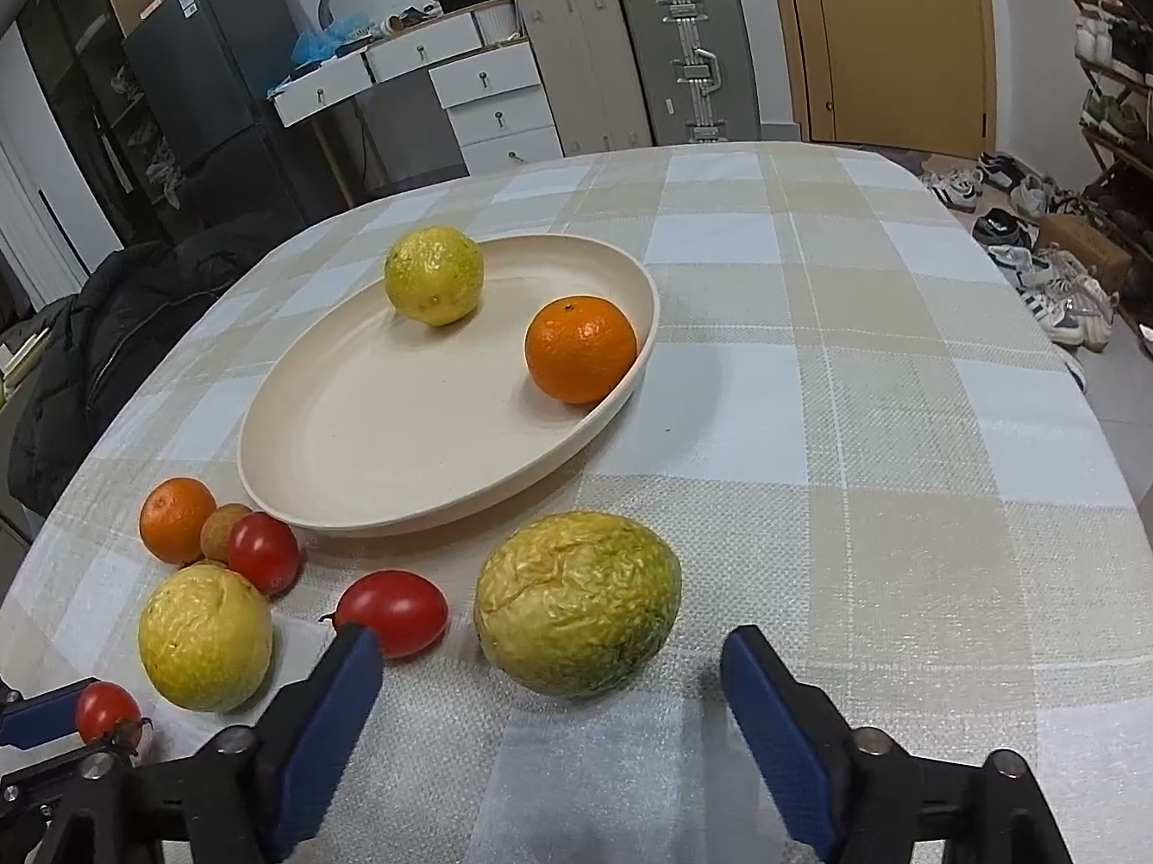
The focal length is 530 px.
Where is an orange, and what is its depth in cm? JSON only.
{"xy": [579, 340], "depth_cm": 17.8}
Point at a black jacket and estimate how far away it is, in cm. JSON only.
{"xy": [148, 293], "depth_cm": 65.9}
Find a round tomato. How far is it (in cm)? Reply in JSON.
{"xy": [407, 612], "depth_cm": 14.2}
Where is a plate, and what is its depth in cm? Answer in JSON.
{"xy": [384, 426], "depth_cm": 22.6}
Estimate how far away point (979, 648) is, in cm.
10.8
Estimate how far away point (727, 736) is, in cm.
11.8
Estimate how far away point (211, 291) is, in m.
0.748
